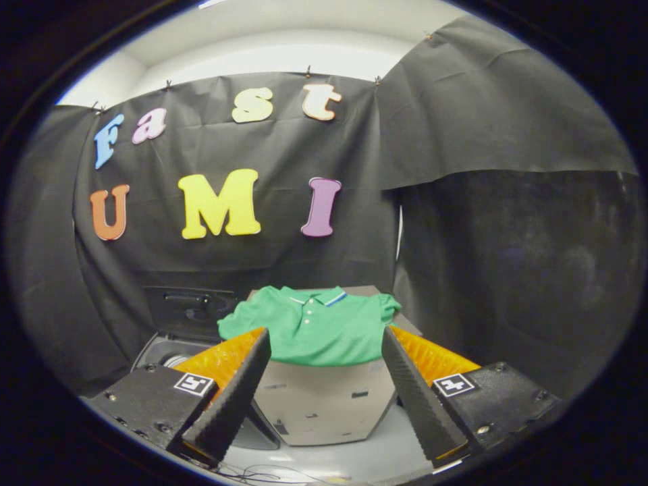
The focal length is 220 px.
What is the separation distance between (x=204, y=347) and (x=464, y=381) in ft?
2.52

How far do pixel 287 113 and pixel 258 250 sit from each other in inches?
29.46

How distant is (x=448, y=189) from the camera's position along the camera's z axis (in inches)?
23.16

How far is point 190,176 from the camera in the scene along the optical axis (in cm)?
78.8

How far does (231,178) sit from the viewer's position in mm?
836

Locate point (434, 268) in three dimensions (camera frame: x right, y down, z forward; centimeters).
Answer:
(40.1, 10.8, 71.4)

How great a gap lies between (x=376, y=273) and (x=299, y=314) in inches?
25.17

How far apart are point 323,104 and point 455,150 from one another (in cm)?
71.8

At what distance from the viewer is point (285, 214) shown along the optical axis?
919mm

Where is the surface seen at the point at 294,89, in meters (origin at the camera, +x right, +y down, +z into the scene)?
(-0.156, -0.883, 0.810)

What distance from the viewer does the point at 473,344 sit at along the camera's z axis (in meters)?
0.49

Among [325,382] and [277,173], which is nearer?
[325,382]

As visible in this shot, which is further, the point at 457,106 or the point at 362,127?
the point at 362,127

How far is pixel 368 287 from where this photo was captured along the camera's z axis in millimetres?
651

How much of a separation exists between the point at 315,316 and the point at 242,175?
0.74 metres

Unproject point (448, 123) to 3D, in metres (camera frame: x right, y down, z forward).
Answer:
(0.341, -0.382, 0.436)

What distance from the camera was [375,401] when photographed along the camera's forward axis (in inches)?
12.66

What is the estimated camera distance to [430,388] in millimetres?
65

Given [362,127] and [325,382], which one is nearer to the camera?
[325,382]

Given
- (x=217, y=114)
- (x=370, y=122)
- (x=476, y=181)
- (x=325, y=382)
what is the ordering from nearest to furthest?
(x=325, y=382)
(x=476, y=181)
(x=217, y=114)
(x=370, y=122)

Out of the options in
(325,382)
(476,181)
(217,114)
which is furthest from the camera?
(217,114)

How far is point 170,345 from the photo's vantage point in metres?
0.54

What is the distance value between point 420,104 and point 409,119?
0.298 ft
